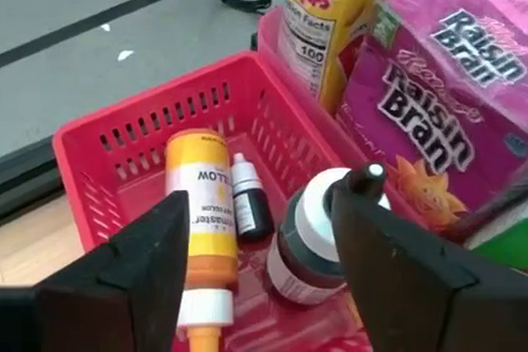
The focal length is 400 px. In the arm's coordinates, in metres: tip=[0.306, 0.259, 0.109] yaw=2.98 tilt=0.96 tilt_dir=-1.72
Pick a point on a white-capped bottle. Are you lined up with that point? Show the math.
White-capped bottle: pixel (307, 234)
Where the gripper would land if it went straight down: (246, 294)
Offset right in the picture ≈ 0.017 m
Offset up in the picture ≈ -0.002 m
Picture right, in the arm's axes = (cos(yaw), sin(yaw)) = (cos(2.98), sin(2.98)) = (-0.987, 0.161)
Picture up, in the arm's axes = (-sin(yaw), cos(yaw)) = (-0.161, -0.987)
Move = offset right × picture right + offset up × picture up = 0.017 × (-0.987, 0.161) + (-0.002) × (-0.161, -0.987) = (-0.016, 0.005) m
Target = tip + move = (0.306, 0.259) + (-0.016, 0.005) = (0.290, 0.264) m
Length of the move = √((-0.016)² + 0.005²) = 0.017 m
Lined up (within 0.02 m)? 0.017 < 0.02, so yes
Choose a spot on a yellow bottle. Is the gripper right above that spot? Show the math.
Yellow bottle: pixel (202, 217)
Where the gripper would land if it went straight down: (246, 294)
Offset right in the picture ≈ -0.020 m
Offset up in the picture ≈ 0.027 m
Picture right, in the arm's axes = (cos(yaw), sin(yaw)) = (cos(2.98), sin(2.98)) = (-0.987, 0.161)
Picture up, in the arm's axes = (-sin(yaw), cos(yaw)) = (-0.161, -0.987)
Move = offset right × picture right + offset up × picture up = -0.020 × (-0.987, 0.161) + 0.027 × (-0.161, -0.987) = (0.015, -0.030) m
Target = tip + move = (0.306, 0.259) + (0.015, -0.030) = (0.321, 0.229) m
Length of the move = √(0.015² + (-0.030)²) = 0.034 m
Lined up (within 0.02 m)? 0.034 ≥ 0.02, so no
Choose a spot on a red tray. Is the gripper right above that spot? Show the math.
Red tray: pixel (147, 126)
Where the gripper would land if it went straight down: (246, 294)
Offset right in the picture ≈ -0.050 m
Offset up in the picture ≈ 0.075 m
Picture right, in the arm's axes = (cos(yaw), sin(yaw)) = (cos(2.98), sin(2.98)) = (-0.987, 0.161)
Picture up, in the arm's axes = (-sin(yaw), cos(yaw)) = (-0.161, -0.987)
Move = offset right × picture right + offset up × picture up = -0.050 × (-0.987, 0.161) + 0.075 × (-0.161, -0.987) = (0.037, -0.082) m
Target = tip + move = (0.306, 0.259) + (0.037, -0.082) = (0.343, 0.177) m
Length of the move = √(0.037² + (-0.082)²) = 0.090 m
Lined up (within 0.02 m)? 0.090 ≥ 0.02, so no
